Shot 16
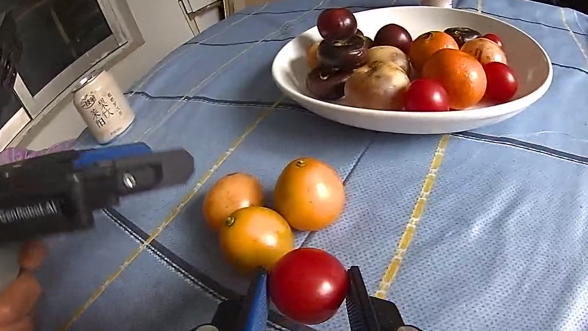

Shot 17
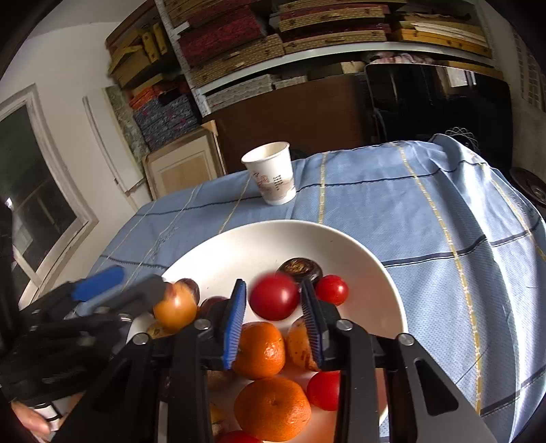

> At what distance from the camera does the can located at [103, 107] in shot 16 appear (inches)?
approximately 12.4 inches
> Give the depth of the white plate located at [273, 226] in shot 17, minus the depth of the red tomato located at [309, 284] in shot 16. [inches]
5.1 inches
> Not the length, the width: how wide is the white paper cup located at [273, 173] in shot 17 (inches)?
approximately 2.4 inches
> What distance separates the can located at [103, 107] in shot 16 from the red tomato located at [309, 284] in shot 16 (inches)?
approximately 14.2 inches
